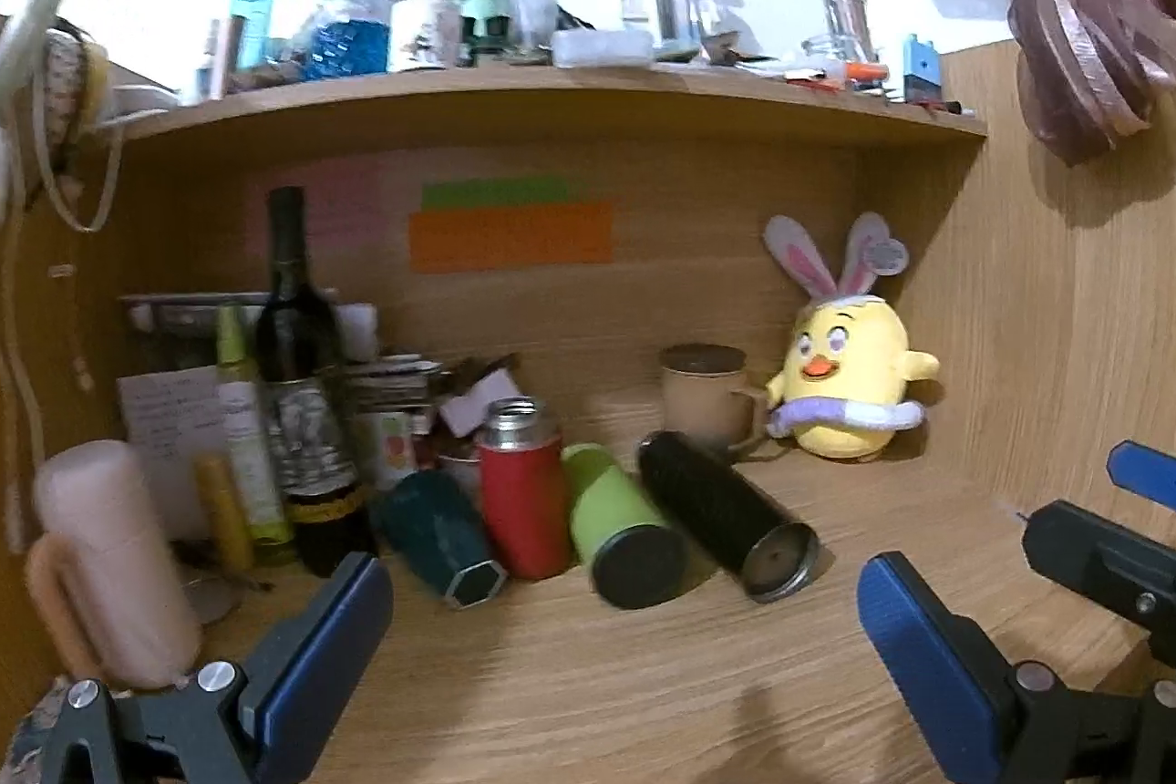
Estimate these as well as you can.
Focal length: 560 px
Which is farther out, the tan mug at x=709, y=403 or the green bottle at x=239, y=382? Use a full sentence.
Of the tan mug at x=709, y=403 and the green bottle at x=239, y=382, the one sitting further away is the tan mug.

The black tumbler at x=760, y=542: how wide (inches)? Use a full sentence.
The black tumbler at x=760, y=542 is approximately 2.3 inches in width.

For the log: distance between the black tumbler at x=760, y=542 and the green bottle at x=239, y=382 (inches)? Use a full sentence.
The direct distance between the black tumbler at x=760, y=542 and the green bottle at x=239, y=382 works out to 15.6 inches.

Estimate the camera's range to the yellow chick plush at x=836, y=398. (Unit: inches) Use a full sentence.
Looking through the camera, the yellow chick plush at x=836, y=398 is about 20.8 inches away.

